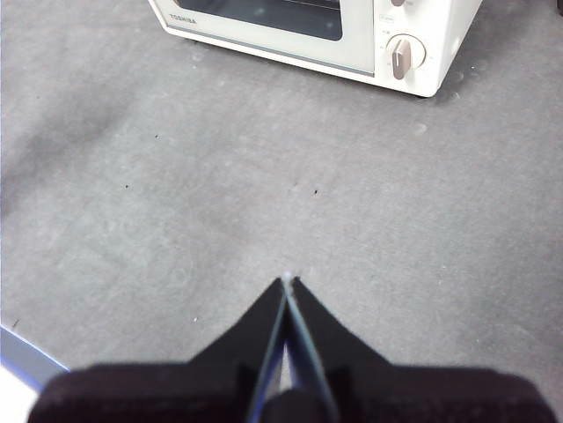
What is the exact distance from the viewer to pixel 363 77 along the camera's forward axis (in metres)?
0.426

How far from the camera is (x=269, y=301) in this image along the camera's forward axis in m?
0.108

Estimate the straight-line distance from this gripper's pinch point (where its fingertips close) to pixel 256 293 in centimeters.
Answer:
24.6

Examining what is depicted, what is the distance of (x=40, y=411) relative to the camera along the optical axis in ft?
0.173

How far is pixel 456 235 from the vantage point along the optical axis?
1.184 ft

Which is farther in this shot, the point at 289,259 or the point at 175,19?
the point at 175,19

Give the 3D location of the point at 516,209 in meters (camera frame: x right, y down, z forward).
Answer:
(0.206, -0.001, 0.361)

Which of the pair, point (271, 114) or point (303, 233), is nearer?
point (303, 233)

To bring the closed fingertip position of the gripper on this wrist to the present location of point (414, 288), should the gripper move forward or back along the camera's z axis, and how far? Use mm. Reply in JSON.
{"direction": "forward", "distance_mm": 212}

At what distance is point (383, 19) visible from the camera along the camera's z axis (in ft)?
1.145

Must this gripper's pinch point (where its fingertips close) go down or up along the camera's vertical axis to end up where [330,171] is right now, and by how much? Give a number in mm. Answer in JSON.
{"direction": "up", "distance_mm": 67}

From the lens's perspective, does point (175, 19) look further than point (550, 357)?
Yes

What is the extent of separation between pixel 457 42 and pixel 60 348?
0.493m

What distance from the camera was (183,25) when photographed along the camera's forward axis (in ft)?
1.667

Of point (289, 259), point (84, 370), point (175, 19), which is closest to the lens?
point (84, 370)

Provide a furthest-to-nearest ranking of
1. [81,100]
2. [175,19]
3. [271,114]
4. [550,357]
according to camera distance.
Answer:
1. [81,100]
2. [175,19]
3. [271,114]
4. [550,357]

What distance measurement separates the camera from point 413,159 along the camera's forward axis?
1.332 feet

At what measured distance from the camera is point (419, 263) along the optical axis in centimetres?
35.5

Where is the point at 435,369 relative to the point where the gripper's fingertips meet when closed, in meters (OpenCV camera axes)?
(0.022, -0.003, -0.076)

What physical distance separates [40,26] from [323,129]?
1.773 ft

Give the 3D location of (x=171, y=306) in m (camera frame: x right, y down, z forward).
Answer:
(-0.113, 0.092, 0.382)

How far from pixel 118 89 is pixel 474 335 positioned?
516 mm

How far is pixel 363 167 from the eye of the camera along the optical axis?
41.3 cm

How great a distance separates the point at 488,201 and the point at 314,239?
165 mm

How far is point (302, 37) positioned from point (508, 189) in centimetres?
25.8

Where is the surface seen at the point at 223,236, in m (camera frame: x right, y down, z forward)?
(-0.067, 0.027, 0.407)

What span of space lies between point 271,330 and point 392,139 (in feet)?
1.193
